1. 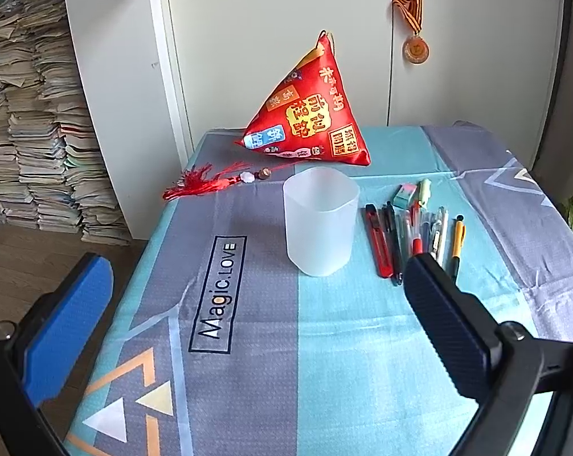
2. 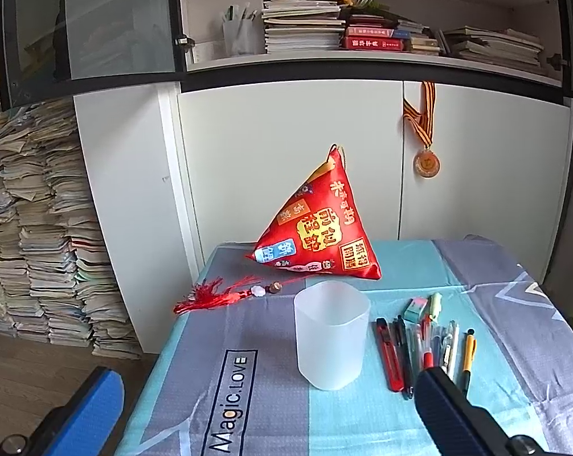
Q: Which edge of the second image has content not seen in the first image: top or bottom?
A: top
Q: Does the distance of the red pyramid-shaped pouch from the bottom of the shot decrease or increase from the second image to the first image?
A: increase
